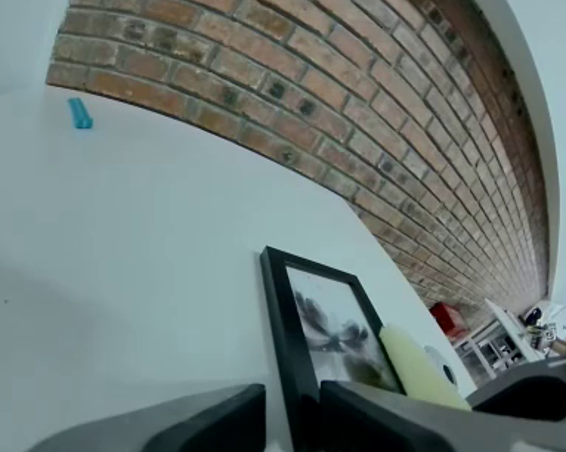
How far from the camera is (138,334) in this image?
0.089 m

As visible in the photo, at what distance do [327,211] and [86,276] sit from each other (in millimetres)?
383

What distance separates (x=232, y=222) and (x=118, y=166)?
13.4 cm

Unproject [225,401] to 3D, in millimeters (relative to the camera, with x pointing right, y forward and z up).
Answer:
(-21, 61, -59)

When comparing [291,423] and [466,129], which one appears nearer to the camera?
[291,423]

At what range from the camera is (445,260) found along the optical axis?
3.130 feet

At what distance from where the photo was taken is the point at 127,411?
5.8cm

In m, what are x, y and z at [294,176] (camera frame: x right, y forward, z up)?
(0.027, 0.537, 0.118)

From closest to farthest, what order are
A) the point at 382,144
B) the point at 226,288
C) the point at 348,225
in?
1. the point at 226,288
2. the point at 348,225
3. the point at 382,144

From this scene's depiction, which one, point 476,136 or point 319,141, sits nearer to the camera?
point 319,141

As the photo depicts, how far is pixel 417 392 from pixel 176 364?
14.8cm

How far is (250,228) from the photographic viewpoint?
227mm

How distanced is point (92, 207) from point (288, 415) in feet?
0.629

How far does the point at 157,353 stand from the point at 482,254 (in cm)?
152.5

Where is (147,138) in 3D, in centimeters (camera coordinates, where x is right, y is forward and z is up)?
(-19.6, 30.2, 13.5)

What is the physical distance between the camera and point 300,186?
485 mm

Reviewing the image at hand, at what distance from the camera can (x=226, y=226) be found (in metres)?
0.208

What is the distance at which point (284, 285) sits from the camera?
0.158m

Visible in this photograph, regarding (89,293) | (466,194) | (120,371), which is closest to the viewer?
(120,371)

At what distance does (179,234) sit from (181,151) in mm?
202

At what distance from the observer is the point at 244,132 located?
51.4 cm

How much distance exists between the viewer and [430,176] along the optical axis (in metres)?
0.675

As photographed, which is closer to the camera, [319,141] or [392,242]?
[319,141]
